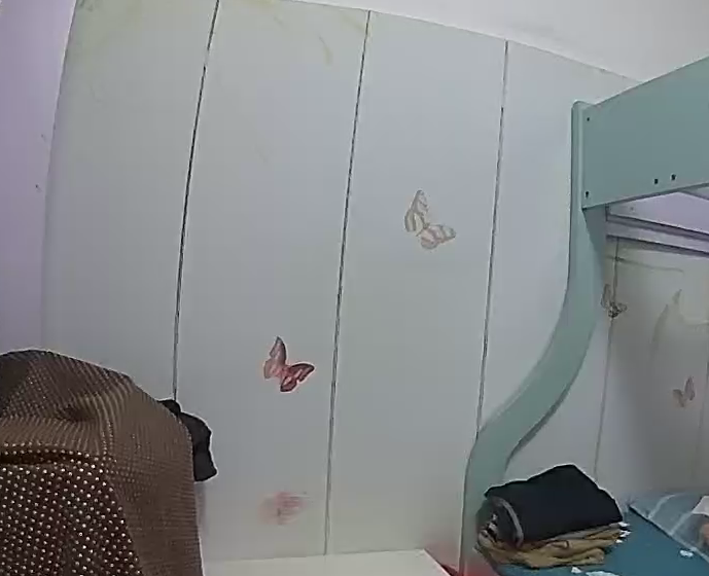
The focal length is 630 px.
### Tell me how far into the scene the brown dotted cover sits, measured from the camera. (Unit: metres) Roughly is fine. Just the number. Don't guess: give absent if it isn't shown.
0.7

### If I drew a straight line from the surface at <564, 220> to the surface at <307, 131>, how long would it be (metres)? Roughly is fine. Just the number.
0.8

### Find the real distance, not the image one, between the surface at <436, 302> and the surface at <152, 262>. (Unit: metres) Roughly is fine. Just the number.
0.7

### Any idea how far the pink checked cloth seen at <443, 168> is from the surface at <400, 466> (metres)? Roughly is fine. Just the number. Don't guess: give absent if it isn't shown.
absent

